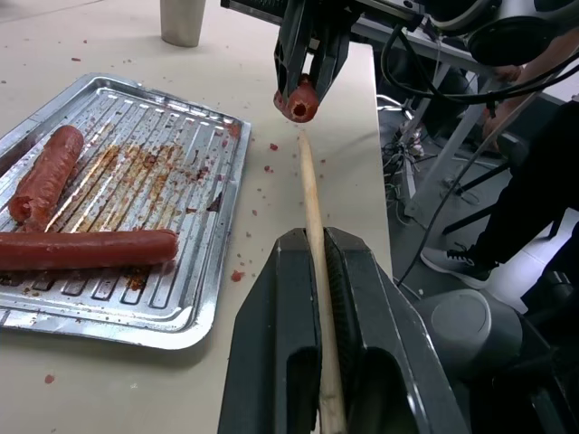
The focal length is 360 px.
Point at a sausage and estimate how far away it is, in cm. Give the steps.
Location: (33, 202)
Opposite edges: (32, 169), (63, 186)
Span in pixels = sqrt((63 - 32)^2 + (186 - 169)^2) = 35 px
Real span ≈ 1.8 cm
Depth = focal length * real span / span in pixels = 360 * 1.8 / 35 = 18.5 cm
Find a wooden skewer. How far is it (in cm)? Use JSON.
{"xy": [332, 418], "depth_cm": 6.4}
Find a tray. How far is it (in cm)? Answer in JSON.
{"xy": [159, 165], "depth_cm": 24.6}
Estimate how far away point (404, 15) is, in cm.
20.1
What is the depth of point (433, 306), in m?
0.402
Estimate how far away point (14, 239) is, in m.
0.156
